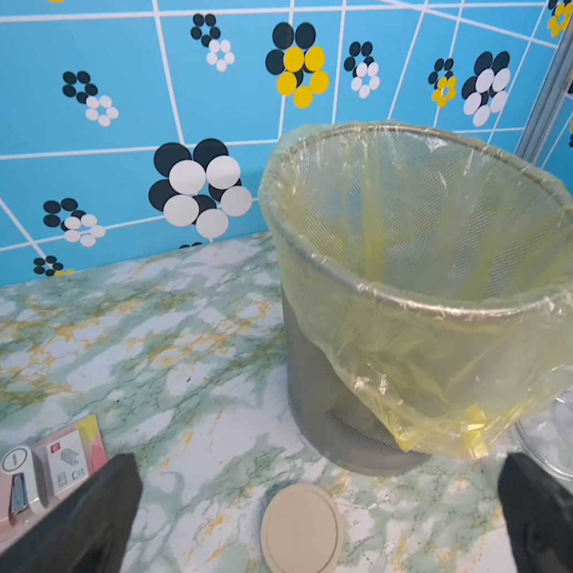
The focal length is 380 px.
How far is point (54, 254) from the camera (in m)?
0.59
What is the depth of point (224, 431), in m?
0.44
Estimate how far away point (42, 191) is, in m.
0.53
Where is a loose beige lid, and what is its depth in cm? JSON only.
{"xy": [302, 535], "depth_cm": 36.3}
